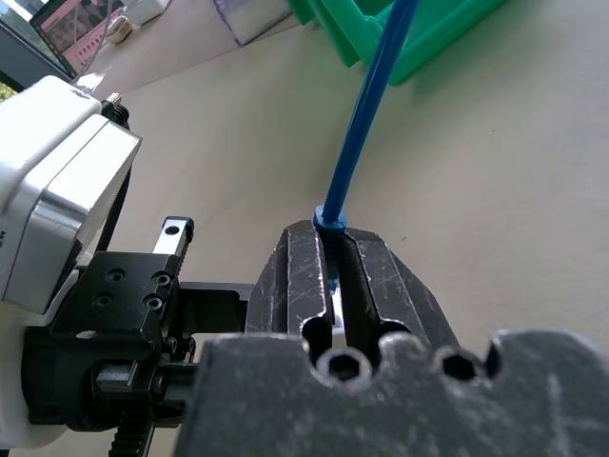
**Is pixel (507,14) more in the foreground than pixel (219,182)?
A) No
B) Yes**
B) Yes

**Which is farther away in this picture, pixel (509,210) or pixel (601,293)?
A) pixel (509,210)
B) pixel (601,293)**
A) pixel (509,210)

**Distance between pixel (601,293) and pixel (509,210) please
A) 136 mm
B) 42 mm
C) 244 mm
D) 76 mm**
B) 42 mm

**Say the depth of pixel (162,309).
A) 450 mm
B) 884 mm
C) 229 mm
D) 116 mm**
D) 116 mm

**Is pixel (467,409) nearer to the point the photo was taken from than pixel (588,139)?
A) No
B) Yes**
B) Yes

**Tell me the distance between pixel (162,309) and pixel (467,409).
A) 145 mm
B) 97 mm**
B) 97 mm

